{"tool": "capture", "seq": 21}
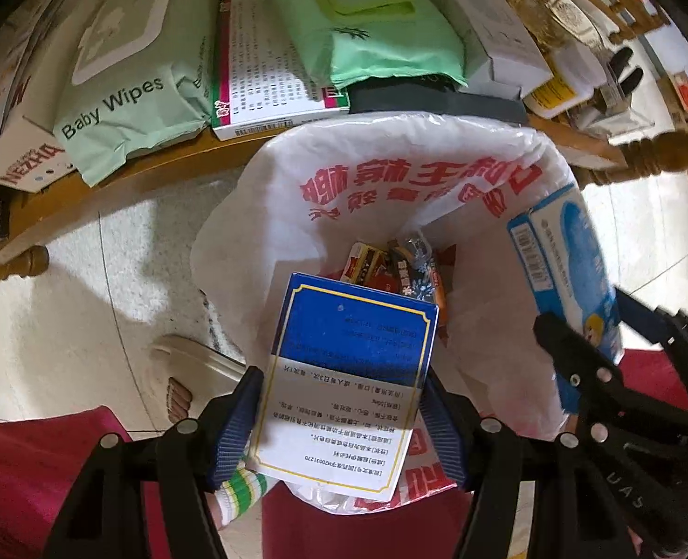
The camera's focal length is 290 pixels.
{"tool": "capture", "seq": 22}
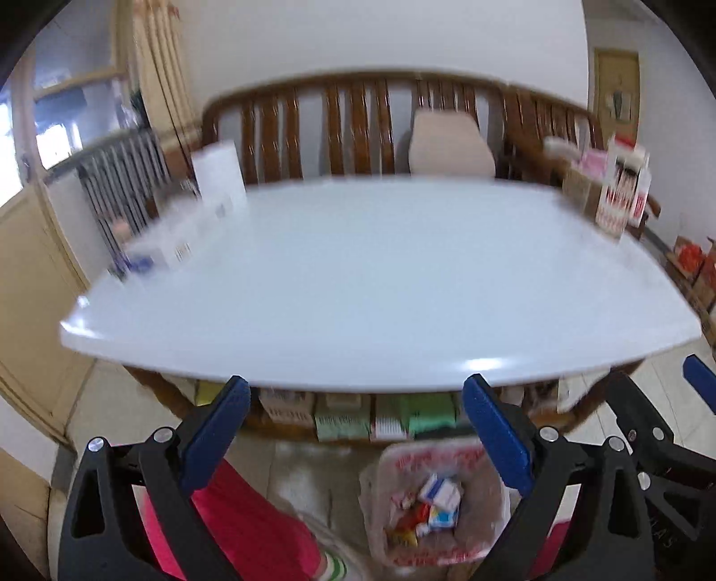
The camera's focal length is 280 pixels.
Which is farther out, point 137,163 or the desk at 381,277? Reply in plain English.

Of point 137,163 and the desk at 381,277, the one farther from the camera is point 137,163.

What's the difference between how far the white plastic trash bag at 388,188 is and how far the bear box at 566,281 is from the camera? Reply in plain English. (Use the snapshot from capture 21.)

Relative to the bear box at 566,281, the white plastic trash bag at 388,188 is further back by 10.3 cm.

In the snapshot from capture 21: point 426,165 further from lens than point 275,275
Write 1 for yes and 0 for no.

1

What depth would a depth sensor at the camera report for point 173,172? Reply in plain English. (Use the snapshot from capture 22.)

Point 173,172 is at a depth of 101.9 cm.

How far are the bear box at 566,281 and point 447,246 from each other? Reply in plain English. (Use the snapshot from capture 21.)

The distance from the bear box at 566,281 to point 447,246 is 22.3 cm.

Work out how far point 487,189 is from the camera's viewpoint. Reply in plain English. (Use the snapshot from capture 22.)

Measured from the camera, point 487,189 is 49.0 cm away.

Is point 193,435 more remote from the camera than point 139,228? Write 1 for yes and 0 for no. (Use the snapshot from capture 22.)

0

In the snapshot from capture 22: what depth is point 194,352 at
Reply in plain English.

Along the camera's viewing axis, point 194,352 is 23.0 cm out.

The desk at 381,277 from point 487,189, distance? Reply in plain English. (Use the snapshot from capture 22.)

The desk at 381,277 and point 487,189 sit about 37.8 cm from each other.

